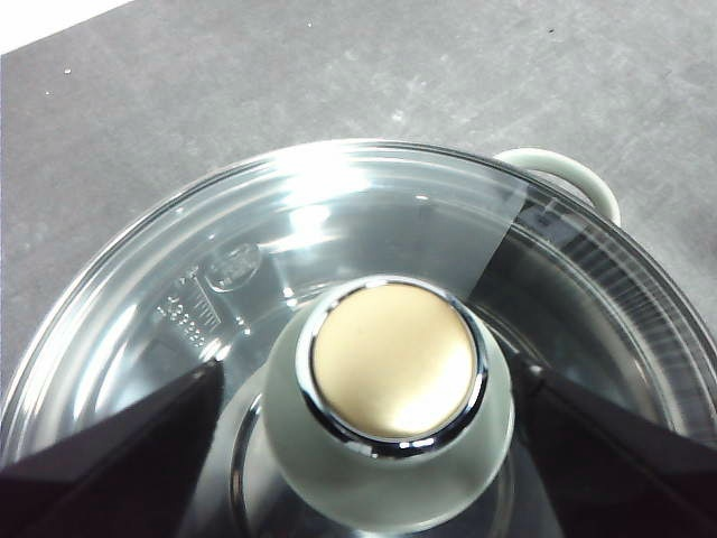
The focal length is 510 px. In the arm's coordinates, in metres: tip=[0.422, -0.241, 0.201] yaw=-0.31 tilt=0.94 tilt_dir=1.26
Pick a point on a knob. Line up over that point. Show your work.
Knob: at (392, 391)
Going straight down, the gripper lands at: (366, 372)
Error right in the picture ≈ 0.007 m
Error up in the picture ≈ -0.008 m
Picture right, in the arm's axes = (cos(yaw), sin(yaw)) = (cos(-0.31), sin(-0.31)) = (0.952, -0.305)
Picture up, in the arm's axes = (-sin(yaw), cos(yaw)) = (0.305, 0.952)
Move = error right * picture right + error up * picture up = 0.007 * (0.952, -0.305) + (-0.008) * (0.305, 0.952) = (0.004, -0.010) m
Target = tip + move = (0.422, -0.241) + (0.004, -0.010) = (0.426, -0.251) m
Length of the move = sqrt(0.004^2 + (-0.010)^2) = 0.011 m
Lined up before the move (within 0.02 m)? 0.011 < 0.02, so yes
